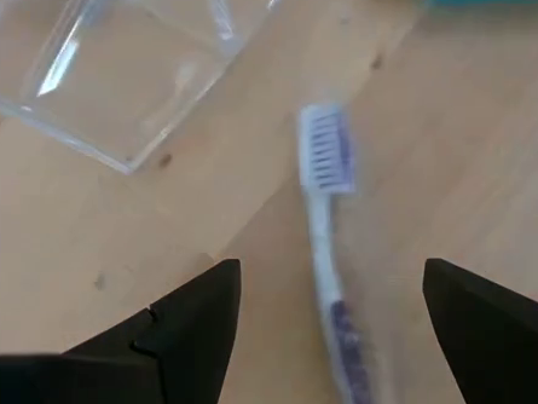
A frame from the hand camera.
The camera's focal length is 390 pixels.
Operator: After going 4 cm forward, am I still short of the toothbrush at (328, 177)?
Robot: no
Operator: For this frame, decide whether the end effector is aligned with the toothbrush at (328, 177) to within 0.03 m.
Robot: yes
